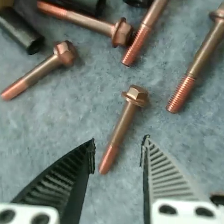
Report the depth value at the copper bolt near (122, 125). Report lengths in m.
Approximately 0.155 m.
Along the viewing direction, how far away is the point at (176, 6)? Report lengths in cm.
Estimated at 14.2 cm.
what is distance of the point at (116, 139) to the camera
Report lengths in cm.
The camera is 15.8 cm from the point at (116, 139).
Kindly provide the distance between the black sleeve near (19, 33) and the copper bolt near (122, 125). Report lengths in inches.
That's roughly 4.0 in.
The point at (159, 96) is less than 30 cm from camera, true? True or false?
True.
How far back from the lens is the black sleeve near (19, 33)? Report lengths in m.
It's about 0.154 m away.
